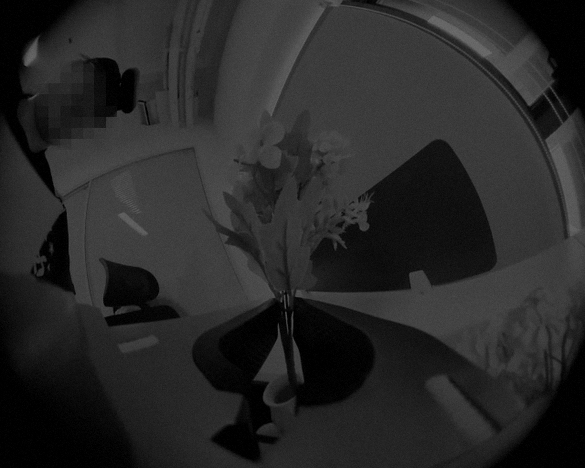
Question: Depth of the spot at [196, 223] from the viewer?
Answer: I'd say 92.0cm.

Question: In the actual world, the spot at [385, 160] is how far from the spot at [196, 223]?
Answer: roughly 115.0cm

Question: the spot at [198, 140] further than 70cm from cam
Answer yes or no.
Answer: Yes.

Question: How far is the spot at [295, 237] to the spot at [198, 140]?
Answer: Approximately 173.8cm.

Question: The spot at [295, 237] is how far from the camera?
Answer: That's 9.6cm.

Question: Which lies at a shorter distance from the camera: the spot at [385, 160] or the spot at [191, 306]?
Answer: The spot at [385, 160] is closer.

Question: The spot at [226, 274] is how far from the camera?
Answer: Approximately 89.0cm.

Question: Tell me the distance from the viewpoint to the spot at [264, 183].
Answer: The camera is 10.9cm from the spot at [264, 183].

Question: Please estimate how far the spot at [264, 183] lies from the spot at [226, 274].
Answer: The distance is about 95.3cm.

